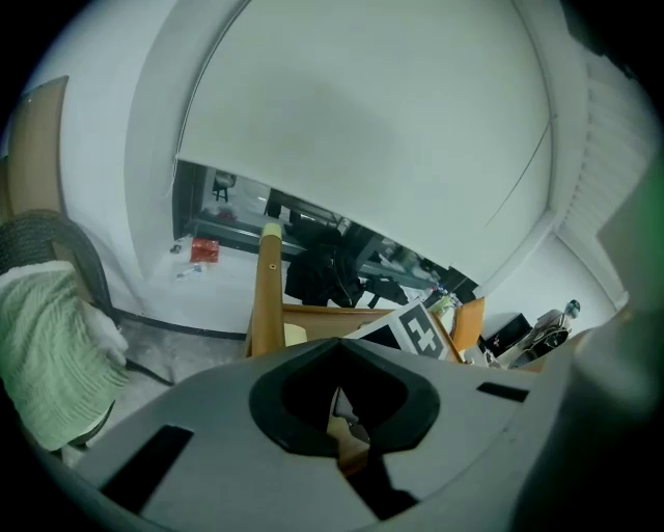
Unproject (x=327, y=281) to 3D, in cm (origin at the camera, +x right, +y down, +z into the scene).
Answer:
(-3.5, 7.9, 70.8)

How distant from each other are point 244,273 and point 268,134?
51.5 centimetres

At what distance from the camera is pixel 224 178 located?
952mm

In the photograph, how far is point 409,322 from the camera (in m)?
0.115

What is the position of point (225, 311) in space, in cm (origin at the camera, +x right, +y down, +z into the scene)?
(-43.1, 18.7, 53.1)

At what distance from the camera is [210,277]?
1.633 feet

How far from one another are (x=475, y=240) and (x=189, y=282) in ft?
5.754

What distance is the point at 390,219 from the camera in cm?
67.0

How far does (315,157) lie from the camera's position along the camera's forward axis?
0.434 meters

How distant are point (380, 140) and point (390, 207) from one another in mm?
269

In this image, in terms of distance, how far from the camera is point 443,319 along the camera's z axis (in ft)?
3.453

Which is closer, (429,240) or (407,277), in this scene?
(429,240)

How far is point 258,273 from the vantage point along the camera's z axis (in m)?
0.153

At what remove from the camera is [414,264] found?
1.635 meters

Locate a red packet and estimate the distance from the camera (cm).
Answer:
(204, 249), 55.1 cm

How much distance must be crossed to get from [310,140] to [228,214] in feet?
2.228

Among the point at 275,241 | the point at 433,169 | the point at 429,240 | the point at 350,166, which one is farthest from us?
the point at 429,240

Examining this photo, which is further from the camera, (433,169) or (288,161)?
(433,169)

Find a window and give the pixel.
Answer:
(238,213)
